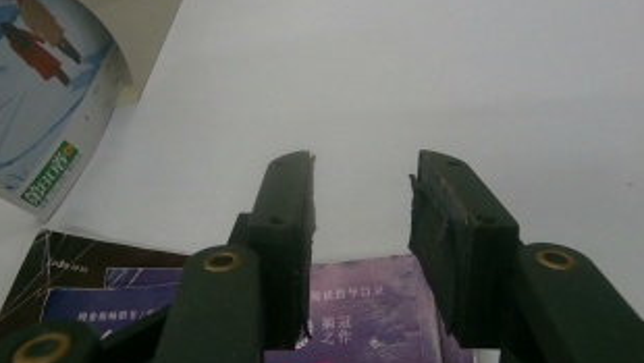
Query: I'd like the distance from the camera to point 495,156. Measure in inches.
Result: 8.5 inches.
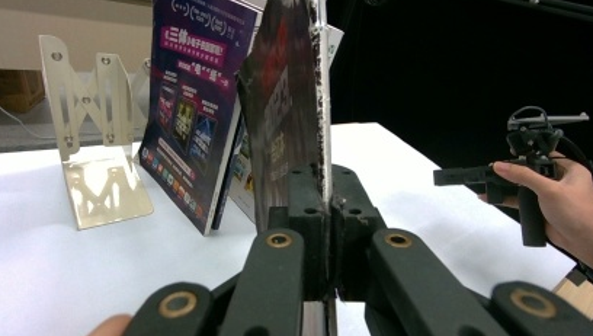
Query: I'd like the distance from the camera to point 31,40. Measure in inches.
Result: 48.7 inches.
